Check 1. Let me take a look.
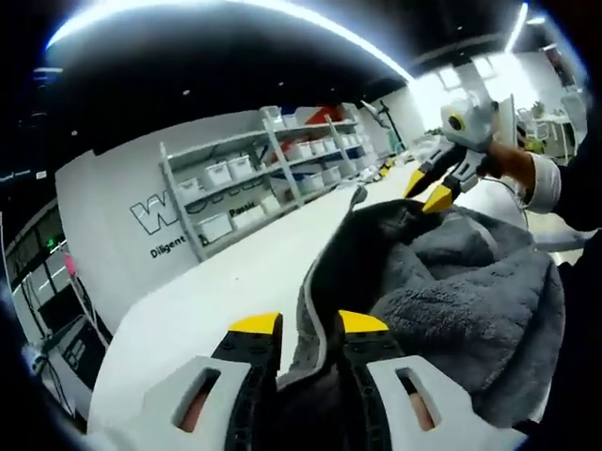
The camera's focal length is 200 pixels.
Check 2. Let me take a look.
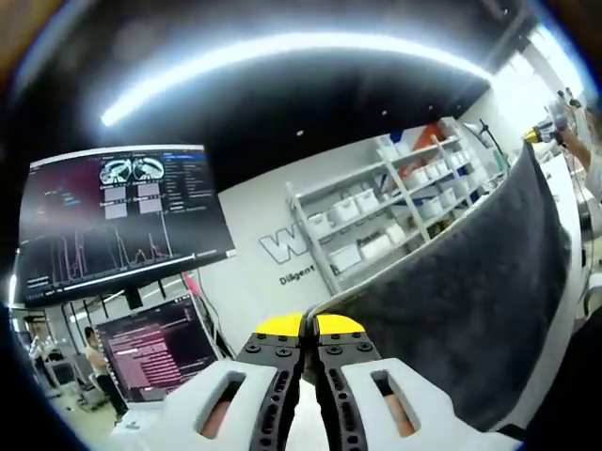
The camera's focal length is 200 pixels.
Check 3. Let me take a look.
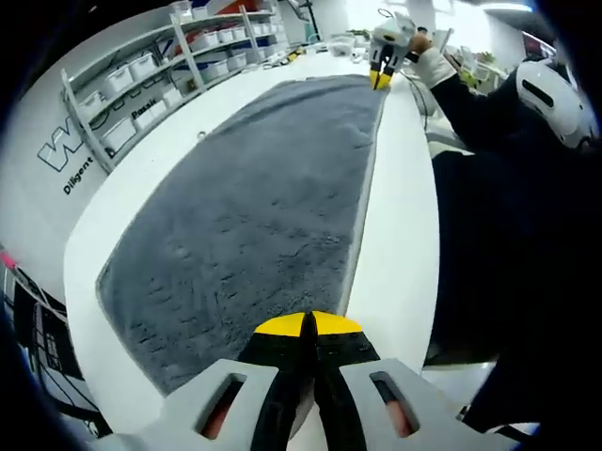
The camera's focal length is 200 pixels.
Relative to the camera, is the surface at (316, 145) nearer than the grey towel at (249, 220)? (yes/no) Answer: no
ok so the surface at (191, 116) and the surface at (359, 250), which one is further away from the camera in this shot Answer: the surface at (191, 116)
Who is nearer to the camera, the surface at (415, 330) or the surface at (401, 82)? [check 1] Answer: the surface at (415, 330)
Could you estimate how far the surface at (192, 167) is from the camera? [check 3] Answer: 0.28 metres
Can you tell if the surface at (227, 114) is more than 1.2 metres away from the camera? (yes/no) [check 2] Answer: yes
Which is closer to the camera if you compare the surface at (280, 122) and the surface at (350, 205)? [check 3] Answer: the surface at (350, 205)
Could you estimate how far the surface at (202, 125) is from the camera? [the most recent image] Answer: 0.43 metres
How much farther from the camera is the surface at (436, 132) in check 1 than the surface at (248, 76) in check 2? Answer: 1.39 metres
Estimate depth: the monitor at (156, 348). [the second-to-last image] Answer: 0.27 metres
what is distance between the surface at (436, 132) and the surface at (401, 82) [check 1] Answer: 2.55 metres
